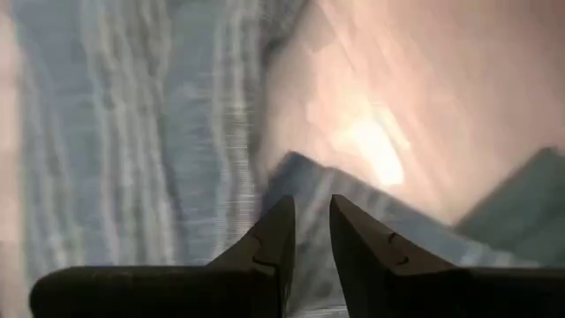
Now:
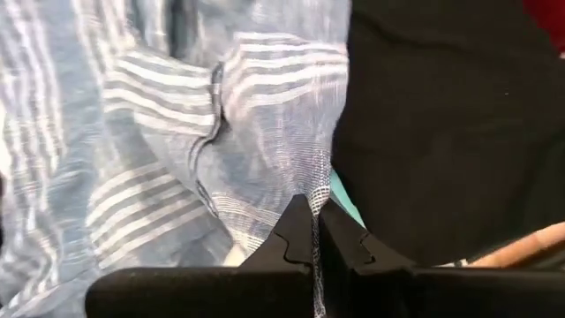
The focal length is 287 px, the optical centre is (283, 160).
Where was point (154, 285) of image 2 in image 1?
on the gripper
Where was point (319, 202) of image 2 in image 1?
on the gripper
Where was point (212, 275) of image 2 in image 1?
on the gripper
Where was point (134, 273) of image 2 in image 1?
on the gripper
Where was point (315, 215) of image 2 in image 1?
on the gripper
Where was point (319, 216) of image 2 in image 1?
on the gripper
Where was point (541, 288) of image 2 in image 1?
on the gripper
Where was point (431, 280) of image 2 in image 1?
on the gripper
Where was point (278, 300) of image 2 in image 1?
on the gripper
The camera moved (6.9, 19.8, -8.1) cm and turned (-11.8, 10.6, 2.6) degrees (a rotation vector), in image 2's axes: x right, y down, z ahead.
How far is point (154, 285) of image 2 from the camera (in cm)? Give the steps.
Same point in image 1: it moves with the camera, so can't triangulate
Depth ≈ 3.5 cm
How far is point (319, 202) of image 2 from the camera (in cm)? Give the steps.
Same point in image 1: it moves with the camera, so can't triangulate
Depth ≈ 9.4 cm
